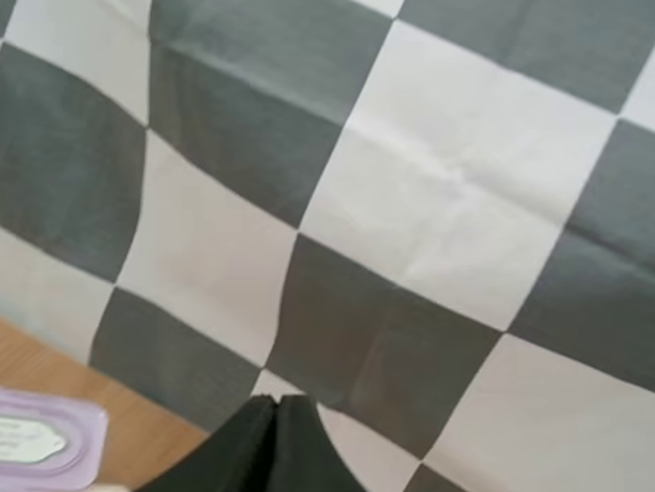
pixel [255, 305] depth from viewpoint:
46 cm
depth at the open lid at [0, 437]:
34 cm
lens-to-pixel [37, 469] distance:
33 cm
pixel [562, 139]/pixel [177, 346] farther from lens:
pixel [177, 346]
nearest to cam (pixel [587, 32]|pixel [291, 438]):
pixel [291, 438]
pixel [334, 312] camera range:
42 cm
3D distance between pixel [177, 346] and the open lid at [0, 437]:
17 cm
